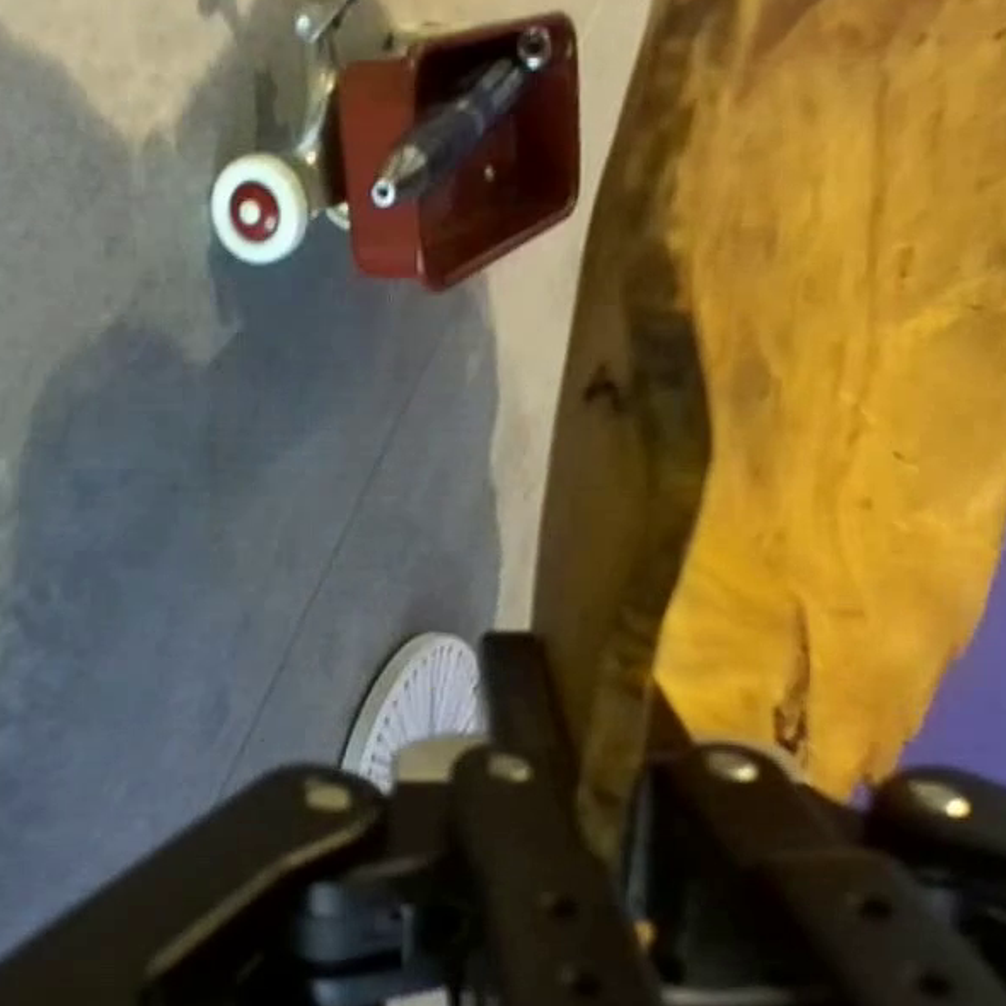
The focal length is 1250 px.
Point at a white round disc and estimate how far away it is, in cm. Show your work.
Location: (261, 200)
Edges: (260, 152), (260, 263)
Size in pixels = 263 − 152 = 111 px
Real size ≈ 2.1 cm
Depth = focal length × real size ÷ size in pixels = 1250 × 2.1 ÷ 111 = 23.6 cm
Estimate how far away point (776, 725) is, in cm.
16.3
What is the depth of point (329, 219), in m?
0.295
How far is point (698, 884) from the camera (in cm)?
12.0
